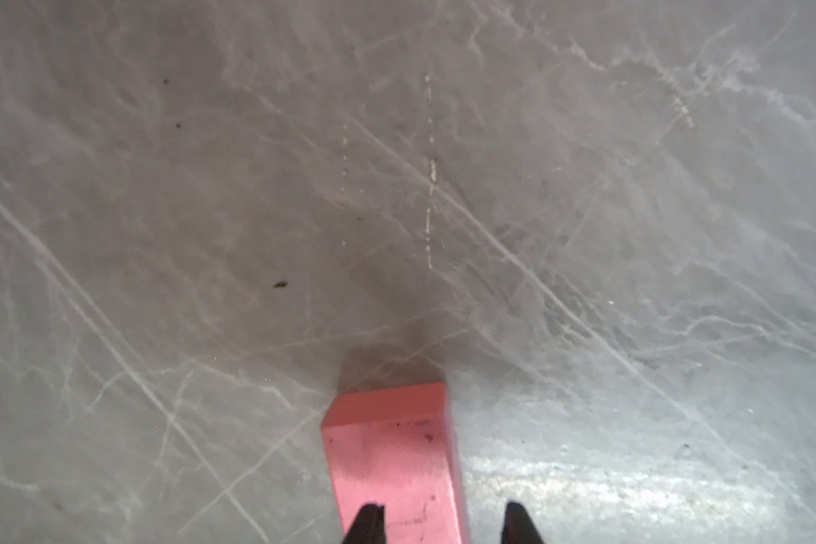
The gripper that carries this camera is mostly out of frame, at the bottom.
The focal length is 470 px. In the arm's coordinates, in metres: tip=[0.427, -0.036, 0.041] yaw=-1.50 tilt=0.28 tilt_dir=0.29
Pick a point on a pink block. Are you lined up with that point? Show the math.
Pink block: at (398, 489)
Spot straight below the gripper: (441, 488)
Error right in the picture ~ -0.010 m
Error up in the picture ~ 0.000 m
Picture right, in the arm's axes = (cos(yaw), sin(yaw)) = (cos(-1.50), sin(-1.50)) = (0.071, -0.997)
Picture up, in the arm's axes = (-sin(yaw), cos(yaw)) = (0.997, 0.071)
Move = error right * picture right + error up * picture up = -0.010 * (0.071, -0.997) + 0.000 * (0.997, 0.071) = (-0.001, 0.010) m
Target = tip + move = (0.427, -0.036) + (-0.001, 0.010) = (0.426, -0.026) m
Distance to move = sqrt((-0.001)**2 + 0.010**2) = 0.010 m
Lined up (within 0.02 m)? 0.010 < 0.02, so yes
